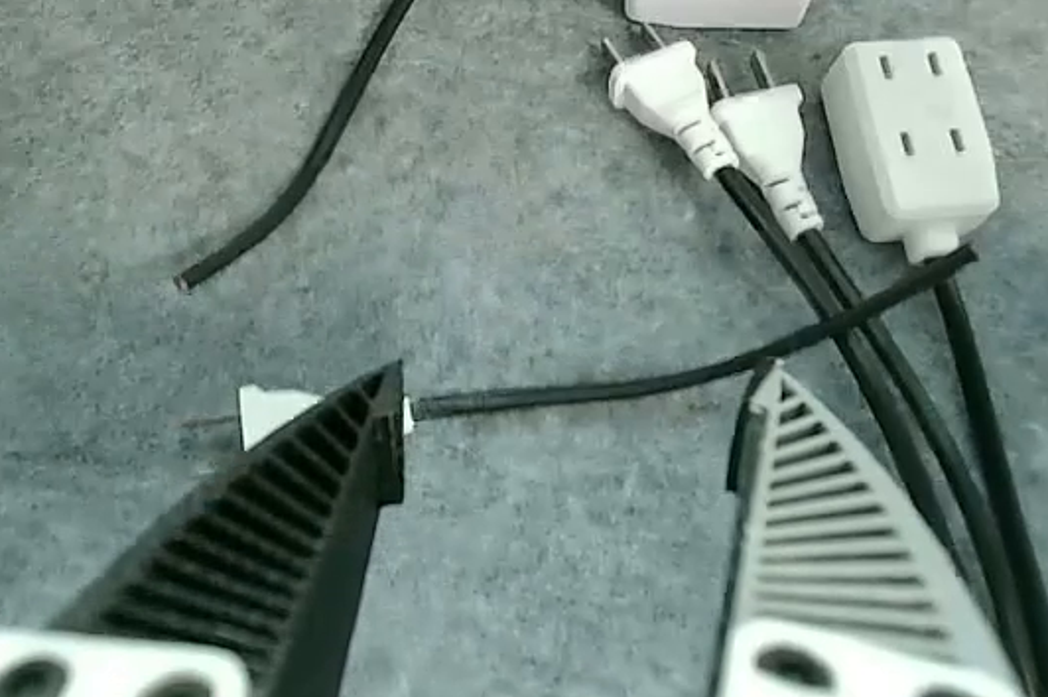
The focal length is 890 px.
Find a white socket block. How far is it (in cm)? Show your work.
Position in the image: (913, 132)
Edge pixels: (882, 42), (942, 251)
Apparent span = sqrt((942 - 882)^2 + (251 - 42)^2) = 217 px
True span: about 5.7 cm
Depth = focal length * true span / apparent span = 890 * 5.7 / 217 = 23.4 cm
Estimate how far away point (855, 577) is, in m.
0.085
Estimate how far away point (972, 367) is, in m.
0.210
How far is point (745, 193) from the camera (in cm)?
22.1
